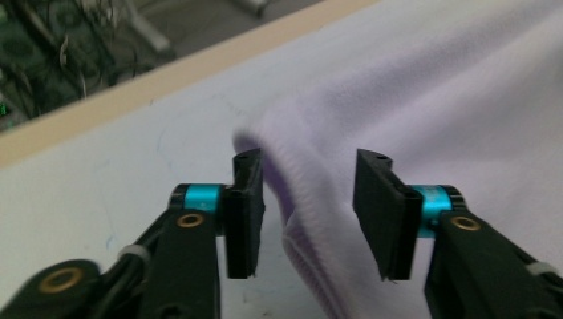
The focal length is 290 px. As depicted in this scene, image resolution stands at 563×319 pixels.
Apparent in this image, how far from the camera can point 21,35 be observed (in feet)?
3.38

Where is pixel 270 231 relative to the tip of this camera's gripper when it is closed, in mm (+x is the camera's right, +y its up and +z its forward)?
(-17, -40, 72)

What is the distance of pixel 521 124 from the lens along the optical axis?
0.22m

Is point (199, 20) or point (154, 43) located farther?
point (199, 20)

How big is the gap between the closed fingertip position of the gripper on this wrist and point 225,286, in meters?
0.10

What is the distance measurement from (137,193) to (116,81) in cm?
128.0

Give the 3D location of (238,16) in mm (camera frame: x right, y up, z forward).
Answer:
(-231, 782, 1578)

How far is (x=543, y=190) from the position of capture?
189 millimetres

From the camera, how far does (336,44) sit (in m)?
0.31

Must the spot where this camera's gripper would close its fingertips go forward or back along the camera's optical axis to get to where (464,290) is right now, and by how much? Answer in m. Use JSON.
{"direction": "back", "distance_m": 0.056}

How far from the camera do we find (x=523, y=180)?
0.638 feet

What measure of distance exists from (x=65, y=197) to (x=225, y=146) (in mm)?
121

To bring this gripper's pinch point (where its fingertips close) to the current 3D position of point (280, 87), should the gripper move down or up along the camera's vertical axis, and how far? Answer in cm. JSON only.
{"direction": "up", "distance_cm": 7.4}

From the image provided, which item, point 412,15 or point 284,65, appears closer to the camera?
point 284,65

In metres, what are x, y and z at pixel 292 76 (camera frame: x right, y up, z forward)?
(0.012, 0.079, 0.278)

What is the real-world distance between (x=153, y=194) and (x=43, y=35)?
4.217 feet

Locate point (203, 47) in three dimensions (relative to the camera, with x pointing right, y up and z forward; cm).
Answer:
(-37.8, 55.2, 142.1)

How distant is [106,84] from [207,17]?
2.201ft

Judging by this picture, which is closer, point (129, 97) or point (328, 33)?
point (129, 97)

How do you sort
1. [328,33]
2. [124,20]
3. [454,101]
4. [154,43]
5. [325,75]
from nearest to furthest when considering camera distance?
[454,101], [325,75], [328,33], [154,43], [124,20]

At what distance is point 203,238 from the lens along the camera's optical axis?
63 mm

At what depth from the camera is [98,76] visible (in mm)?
1278

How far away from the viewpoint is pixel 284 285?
0.17 meters

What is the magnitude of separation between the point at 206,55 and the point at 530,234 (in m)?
0.33

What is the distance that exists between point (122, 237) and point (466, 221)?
0.19 metres

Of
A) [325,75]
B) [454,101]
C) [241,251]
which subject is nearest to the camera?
[241,251]

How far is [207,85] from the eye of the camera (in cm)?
27.6
